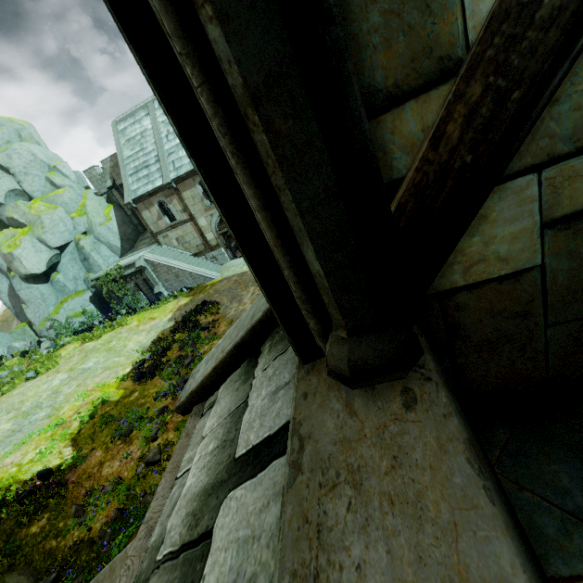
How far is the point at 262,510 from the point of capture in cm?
127

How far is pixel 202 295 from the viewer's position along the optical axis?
21.4 metres

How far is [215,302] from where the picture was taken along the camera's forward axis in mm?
18741

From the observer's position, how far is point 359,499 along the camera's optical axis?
0.97 m

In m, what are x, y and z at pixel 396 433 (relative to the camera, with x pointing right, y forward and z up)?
(0.38, 1.07, -0.51)

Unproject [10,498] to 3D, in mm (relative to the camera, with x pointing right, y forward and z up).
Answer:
(-9079, 9560, -6679)

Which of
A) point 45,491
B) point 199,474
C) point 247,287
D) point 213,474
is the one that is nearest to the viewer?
point 213,474

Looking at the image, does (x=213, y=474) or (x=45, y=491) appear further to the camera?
(x=45, y=491)

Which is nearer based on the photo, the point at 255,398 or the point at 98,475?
the point at 255,398

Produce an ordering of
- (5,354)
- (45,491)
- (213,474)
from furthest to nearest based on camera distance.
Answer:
(5,354) → (45,491) → (213,474)

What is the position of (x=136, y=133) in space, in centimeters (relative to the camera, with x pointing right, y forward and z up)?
(-1230, 2356, 1252)

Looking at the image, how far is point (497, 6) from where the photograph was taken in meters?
0.93

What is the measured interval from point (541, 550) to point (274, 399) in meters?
1.35

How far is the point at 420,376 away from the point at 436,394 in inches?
4.1

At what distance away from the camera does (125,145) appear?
23853mm

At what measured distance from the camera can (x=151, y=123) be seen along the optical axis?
76.0 ft

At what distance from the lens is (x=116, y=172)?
2725 cm

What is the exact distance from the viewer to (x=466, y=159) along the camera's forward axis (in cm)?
114

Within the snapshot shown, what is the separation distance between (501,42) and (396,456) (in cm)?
141

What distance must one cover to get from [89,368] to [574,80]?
2115cm

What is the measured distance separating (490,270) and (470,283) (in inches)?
4.0

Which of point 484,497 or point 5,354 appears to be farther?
point 5,354

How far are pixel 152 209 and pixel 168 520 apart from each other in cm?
2526
